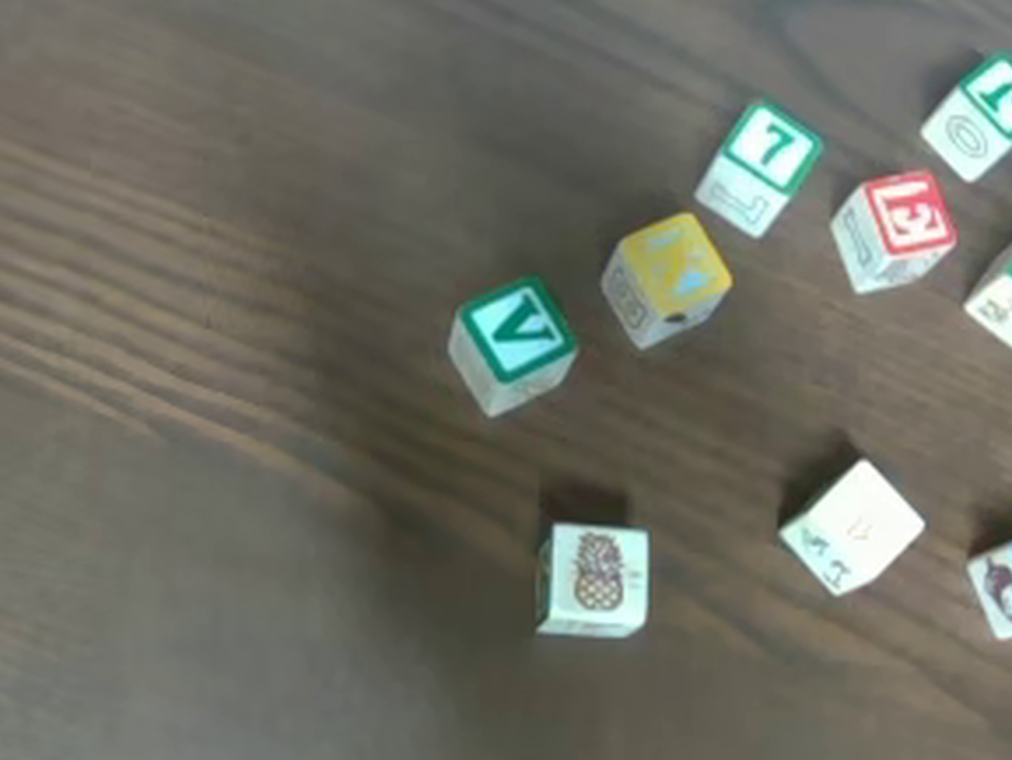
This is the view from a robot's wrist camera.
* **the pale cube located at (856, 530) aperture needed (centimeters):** 3.8
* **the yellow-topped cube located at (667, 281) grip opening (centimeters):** 4.1
